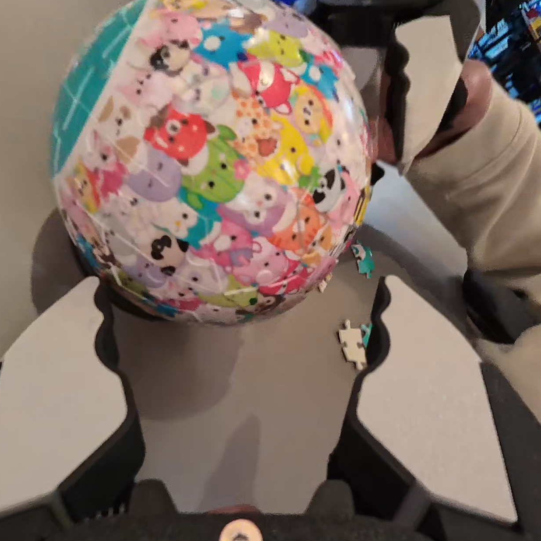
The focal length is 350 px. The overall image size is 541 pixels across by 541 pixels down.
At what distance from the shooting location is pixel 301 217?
108mm

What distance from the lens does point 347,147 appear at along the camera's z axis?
4.52 inches

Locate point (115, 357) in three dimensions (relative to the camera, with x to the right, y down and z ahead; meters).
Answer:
(-0.047, 0.027, 0.102)

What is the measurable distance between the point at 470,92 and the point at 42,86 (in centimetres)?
26.2

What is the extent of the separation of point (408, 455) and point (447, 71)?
16.6cm

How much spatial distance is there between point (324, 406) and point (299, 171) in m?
0.191

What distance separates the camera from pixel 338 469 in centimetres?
23.0

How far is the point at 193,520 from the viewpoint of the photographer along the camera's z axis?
4.8 cm

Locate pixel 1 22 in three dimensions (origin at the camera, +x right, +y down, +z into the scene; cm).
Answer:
(-14.8, -13.4, 19.5)

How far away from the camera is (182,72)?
0.317 feet

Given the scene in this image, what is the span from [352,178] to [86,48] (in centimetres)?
9.2

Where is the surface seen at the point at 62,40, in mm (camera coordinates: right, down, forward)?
(-127, -137, 217)

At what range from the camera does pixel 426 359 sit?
8.7 cm

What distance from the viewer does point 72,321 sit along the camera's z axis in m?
0.093

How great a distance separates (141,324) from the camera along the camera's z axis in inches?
7.10

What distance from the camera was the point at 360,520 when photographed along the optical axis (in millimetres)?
49
